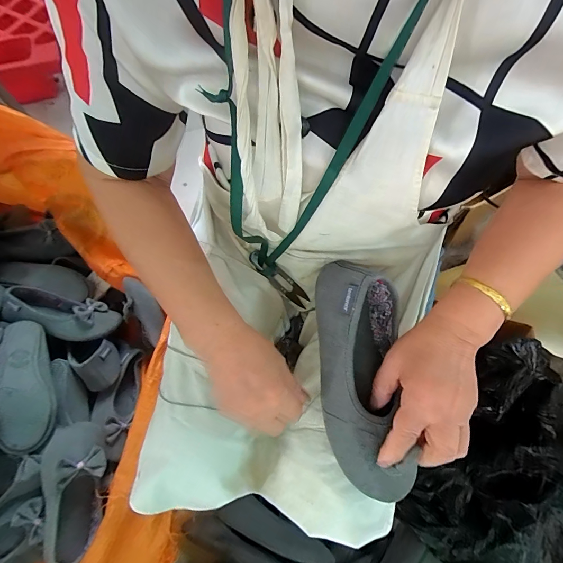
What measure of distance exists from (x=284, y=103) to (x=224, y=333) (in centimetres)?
20.0

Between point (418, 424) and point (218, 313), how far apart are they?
20.6cm

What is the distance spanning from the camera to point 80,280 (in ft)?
2.81

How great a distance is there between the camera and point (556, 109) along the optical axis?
0.19 m

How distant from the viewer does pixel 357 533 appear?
336 mm

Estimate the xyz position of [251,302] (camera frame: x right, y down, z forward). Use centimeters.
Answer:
(-3.9, 2.8, 42.2)

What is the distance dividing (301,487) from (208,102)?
0.38m

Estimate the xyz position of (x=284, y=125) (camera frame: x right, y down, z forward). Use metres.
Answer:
(0.002, -0.104, 0.219)

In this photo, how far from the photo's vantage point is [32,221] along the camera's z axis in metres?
0.89

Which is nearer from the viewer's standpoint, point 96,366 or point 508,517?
point 508,517

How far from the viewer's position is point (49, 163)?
2.376 ft

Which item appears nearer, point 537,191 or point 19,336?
point 537,191

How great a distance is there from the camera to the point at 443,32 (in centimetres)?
16.1

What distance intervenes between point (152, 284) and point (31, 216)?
2.733 ft

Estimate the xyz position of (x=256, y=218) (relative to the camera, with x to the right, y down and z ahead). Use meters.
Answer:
(-0.021, -0.053, 0.279)

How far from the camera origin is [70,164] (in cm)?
76.5

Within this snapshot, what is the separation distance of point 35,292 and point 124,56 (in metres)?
0.70

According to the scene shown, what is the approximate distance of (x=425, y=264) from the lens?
422 mm

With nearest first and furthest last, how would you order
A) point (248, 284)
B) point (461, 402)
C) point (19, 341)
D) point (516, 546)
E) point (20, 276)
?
1. point (461, 402)
2. point (248, 284)
3. point (516, 546)
4. point (19, 341)
5. point (20, 276)

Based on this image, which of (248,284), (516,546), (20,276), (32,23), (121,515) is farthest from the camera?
(32,23)

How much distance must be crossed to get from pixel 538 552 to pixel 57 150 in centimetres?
113.7

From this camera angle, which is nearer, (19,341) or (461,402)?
(461,402)

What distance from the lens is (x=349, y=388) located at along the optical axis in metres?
0.32
